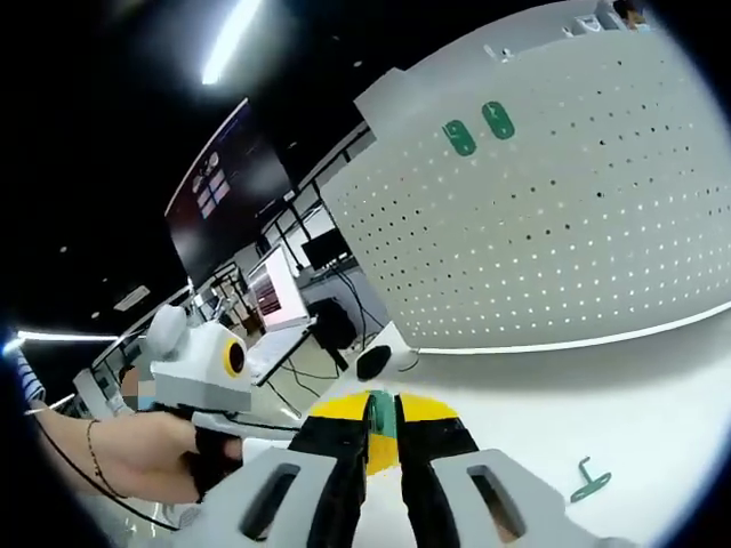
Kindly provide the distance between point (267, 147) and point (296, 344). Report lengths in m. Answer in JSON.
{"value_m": 0.512}

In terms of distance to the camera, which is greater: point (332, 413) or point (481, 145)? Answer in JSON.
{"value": "point (481, 145)"}

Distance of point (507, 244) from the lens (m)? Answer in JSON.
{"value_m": 0.264}

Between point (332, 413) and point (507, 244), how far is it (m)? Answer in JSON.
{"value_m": 0.270}

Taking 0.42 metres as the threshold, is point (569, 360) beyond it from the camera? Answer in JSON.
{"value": false}

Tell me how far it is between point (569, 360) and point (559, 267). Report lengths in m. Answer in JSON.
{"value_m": 0.135}

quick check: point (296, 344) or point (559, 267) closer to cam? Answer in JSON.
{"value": "point (559, 267)"}

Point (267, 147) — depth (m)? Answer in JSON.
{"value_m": 0.483}

